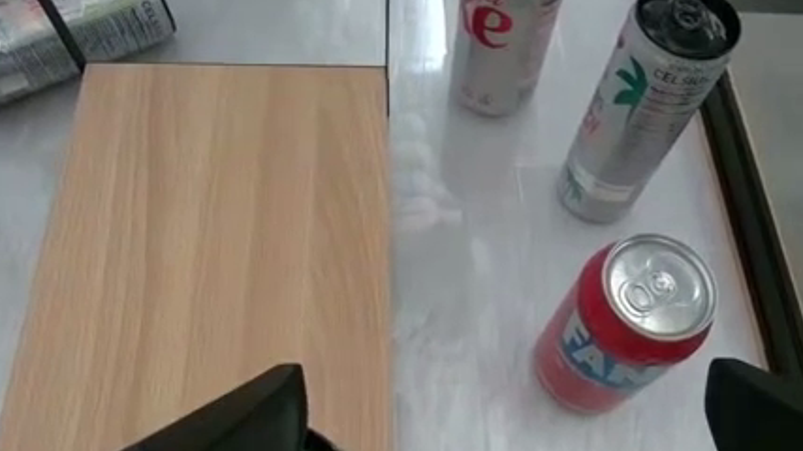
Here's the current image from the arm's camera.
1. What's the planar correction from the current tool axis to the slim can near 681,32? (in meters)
It's 0.104 meters right and 0.072 meters up.
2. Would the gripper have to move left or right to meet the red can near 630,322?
Right, judging by the image.
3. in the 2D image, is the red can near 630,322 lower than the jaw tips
No.
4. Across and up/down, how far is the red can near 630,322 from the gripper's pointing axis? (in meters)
Move the gripper 0.069 meters right and 0.051 meters down.
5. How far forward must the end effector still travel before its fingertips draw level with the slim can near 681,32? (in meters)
0.235 meters forward.
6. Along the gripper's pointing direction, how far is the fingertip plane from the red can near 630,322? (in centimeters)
About 15.6 centimeters along the axis.
